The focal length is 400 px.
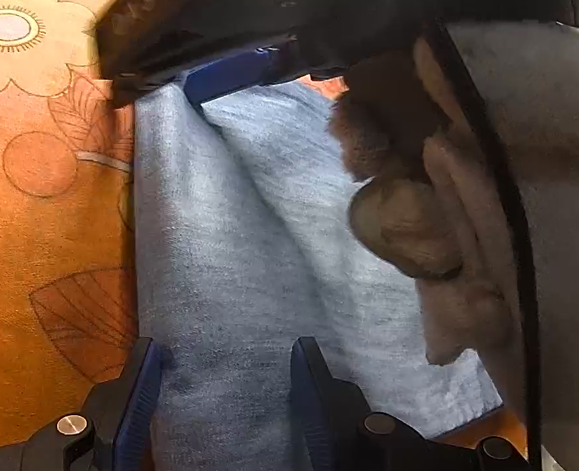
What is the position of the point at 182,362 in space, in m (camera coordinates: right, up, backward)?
(-0.033, -0.040, -0.119)

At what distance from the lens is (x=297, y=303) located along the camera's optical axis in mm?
159

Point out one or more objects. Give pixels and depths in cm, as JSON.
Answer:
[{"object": "folded pants", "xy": [267, 254], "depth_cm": 16.1}]

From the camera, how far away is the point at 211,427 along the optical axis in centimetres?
11.6

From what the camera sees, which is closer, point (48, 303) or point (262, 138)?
point (48, 303)

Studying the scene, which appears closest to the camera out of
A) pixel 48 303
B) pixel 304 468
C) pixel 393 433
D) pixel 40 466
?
pixel 40 466

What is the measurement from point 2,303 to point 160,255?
0.056 metres

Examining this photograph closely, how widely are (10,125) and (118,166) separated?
0.156 feet

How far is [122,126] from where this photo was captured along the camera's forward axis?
6.30 inches

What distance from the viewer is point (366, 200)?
11.6cm

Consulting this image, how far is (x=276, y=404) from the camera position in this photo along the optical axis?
13.3cm

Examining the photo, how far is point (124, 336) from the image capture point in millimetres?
121

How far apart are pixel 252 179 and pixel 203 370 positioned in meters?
0.091

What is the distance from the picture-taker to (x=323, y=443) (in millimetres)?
78

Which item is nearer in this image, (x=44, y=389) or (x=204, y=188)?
(x=44, y=389)

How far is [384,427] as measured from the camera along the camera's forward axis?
0.255 feet

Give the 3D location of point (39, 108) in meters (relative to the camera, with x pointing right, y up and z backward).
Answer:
(-0.099, 0.053, -0.135)

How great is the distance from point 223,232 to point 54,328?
71mm
